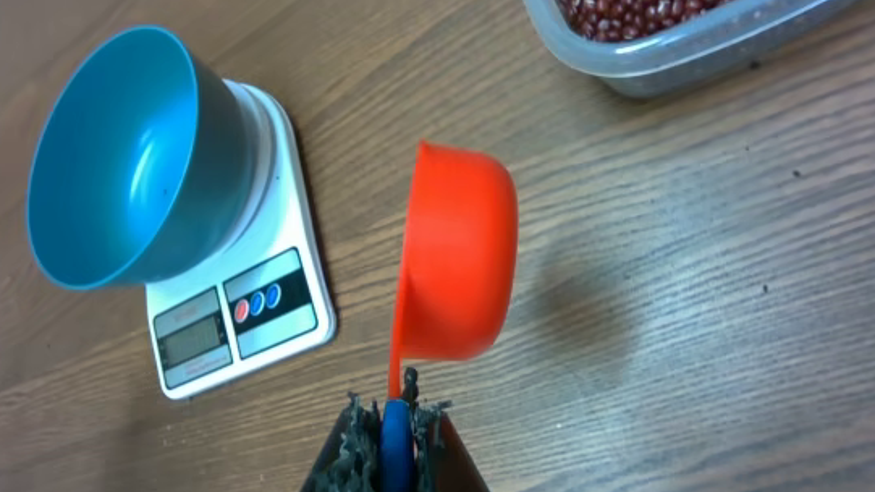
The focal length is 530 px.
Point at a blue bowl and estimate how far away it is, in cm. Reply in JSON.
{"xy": [144, 157], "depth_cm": 38.9}
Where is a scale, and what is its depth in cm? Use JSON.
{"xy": [241, 313], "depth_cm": 34.9}
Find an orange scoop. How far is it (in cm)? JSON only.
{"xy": [460, 224], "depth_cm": 12.8}
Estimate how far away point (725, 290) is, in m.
0.24
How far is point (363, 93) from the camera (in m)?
0.36
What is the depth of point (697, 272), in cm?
24.3
